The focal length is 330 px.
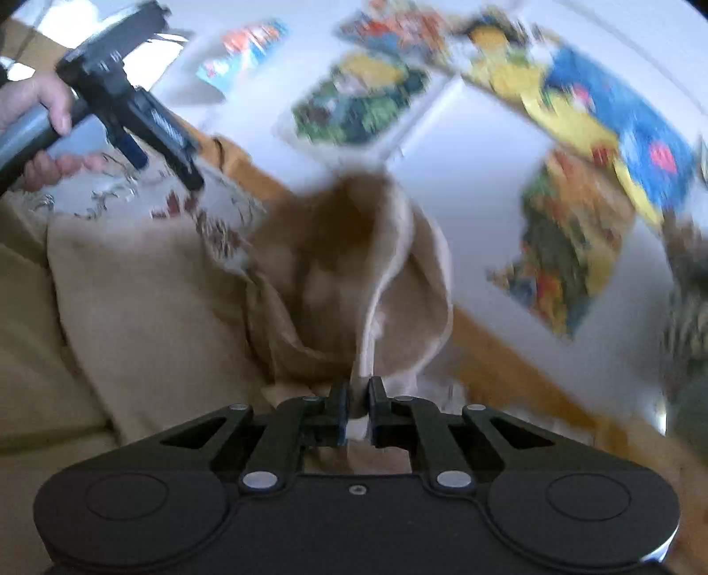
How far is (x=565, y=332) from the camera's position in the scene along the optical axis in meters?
0.591

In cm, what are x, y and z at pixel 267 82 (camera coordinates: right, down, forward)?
(-25.7, -63.3, 75.4)

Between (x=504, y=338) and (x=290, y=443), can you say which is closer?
(x=290, y=443)

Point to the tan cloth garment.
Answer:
(145,319)

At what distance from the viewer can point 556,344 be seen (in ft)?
1.951

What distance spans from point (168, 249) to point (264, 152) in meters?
0.490

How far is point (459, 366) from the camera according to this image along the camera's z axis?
581 millimetres

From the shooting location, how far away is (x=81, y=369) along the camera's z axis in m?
0.172

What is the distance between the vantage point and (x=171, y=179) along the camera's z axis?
1.378ft

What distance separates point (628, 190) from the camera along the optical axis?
0.539 meters

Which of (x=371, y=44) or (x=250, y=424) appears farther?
(x=371, y=44)

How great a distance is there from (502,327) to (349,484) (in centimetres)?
63.8

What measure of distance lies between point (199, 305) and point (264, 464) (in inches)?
13.33

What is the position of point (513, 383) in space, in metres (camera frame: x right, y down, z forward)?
(0.288, 0.144, 0.552)

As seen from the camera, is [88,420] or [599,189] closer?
[88,420]

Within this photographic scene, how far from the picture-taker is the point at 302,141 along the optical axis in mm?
724

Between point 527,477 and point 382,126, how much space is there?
2.537 ft

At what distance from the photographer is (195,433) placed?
0.073 m
